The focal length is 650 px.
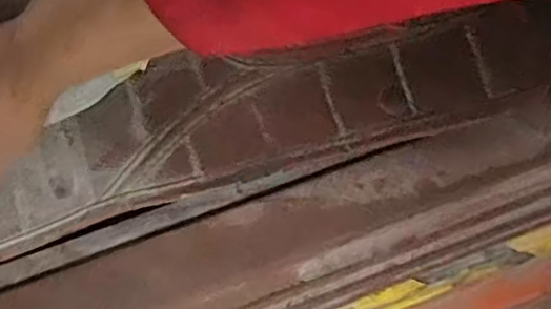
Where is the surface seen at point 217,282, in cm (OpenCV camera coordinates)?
(-3.8, 8.1, 41.6)

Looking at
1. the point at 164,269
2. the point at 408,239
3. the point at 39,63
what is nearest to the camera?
the point at 39,63

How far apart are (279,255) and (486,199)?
0.15 m

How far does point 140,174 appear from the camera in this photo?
43.1cm

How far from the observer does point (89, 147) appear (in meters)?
0.45

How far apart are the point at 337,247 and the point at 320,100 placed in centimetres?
9.8

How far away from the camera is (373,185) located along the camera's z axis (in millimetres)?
449

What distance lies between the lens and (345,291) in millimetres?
450

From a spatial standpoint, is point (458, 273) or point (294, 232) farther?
point (458, 273)

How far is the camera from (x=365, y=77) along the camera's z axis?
0.44m

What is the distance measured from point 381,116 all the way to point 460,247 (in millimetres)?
108

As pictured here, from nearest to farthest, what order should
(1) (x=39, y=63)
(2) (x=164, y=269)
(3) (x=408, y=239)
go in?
1. (1) (x=39, y=63)
2. (2) (x=164, y=269)
3. (3) (x=408, y=239)

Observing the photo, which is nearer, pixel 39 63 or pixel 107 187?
pixel 39 63

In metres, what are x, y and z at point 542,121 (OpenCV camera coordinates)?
(0.184, -0.024, 0.488)

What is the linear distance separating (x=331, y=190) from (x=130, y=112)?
0.483 ft

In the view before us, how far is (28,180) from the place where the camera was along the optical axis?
440 millimetres

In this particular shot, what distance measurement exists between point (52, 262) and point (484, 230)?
0.29 metres

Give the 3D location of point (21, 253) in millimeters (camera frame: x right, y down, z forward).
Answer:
(-172, 68, 426)

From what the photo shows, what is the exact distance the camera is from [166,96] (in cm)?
44.4

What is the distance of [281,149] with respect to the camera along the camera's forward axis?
0.43 m

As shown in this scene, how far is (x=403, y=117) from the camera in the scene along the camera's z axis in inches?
17.41

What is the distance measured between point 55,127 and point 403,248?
0.26m
